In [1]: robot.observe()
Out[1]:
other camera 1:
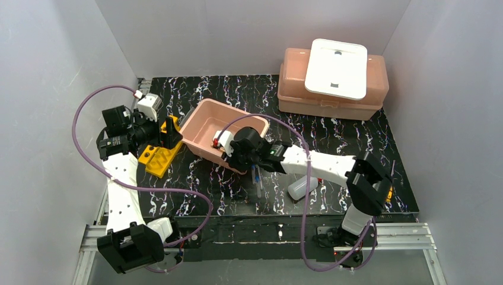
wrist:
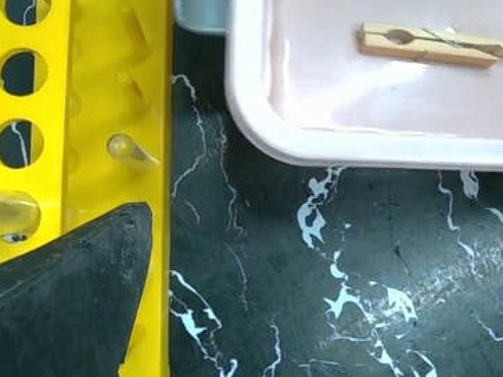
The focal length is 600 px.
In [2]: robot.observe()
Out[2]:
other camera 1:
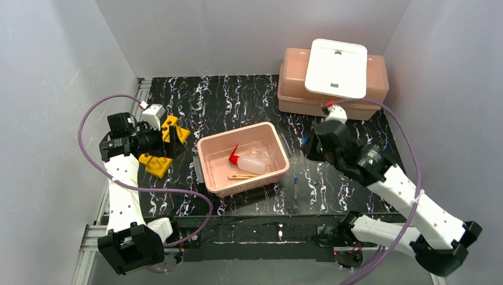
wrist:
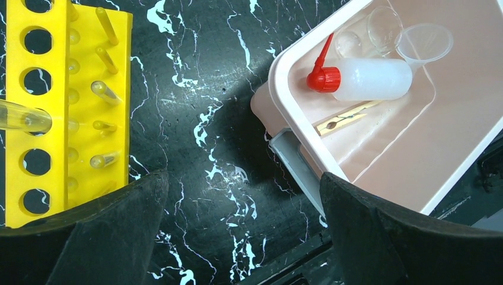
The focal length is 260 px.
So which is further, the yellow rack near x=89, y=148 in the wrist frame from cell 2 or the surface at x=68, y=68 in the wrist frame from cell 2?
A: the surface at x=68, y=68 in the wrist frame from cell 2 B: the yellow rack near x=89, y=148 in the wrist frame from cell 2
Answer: B
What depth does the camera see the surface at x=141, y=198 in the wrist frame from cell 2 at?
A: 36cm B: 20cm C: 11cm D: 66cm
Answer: C
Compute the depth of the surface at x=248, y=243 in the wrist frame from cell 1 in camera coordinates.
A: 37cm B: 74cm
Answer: A
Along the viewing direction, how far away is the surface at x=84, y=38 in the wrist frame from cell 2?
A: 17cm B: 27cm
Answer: B
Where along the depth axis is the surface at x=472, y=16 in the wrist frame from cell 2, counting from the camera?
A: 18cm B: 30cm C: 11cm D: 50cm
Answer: B
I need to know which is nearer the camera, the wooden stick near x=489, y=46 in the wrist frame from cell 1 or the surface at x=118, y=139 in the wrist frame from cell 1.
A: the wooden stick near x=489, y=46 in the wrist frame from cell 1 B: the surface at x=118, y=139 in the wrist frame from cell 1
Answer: B
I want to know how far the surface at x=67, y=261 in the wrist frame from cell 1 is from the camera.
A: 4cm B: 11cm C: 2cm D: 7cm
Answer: B
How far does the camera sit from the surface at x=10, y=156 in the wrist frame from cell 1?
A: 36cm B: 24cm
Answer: A
